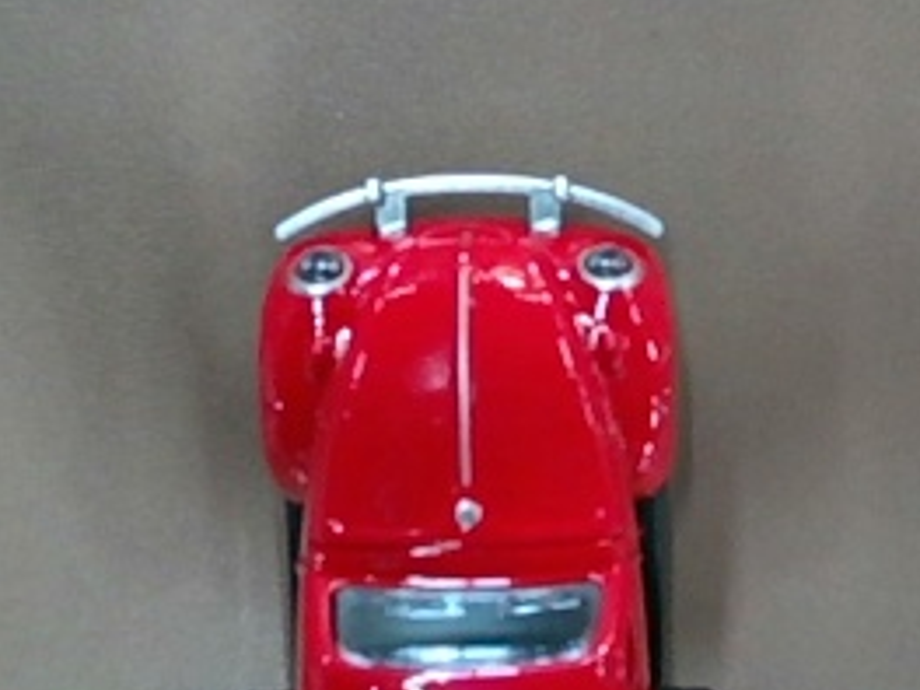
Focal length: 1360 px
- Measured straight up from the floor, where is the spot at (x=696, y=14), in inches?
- 0.0 in
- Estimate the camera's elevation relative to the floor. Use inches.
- 6.4 in
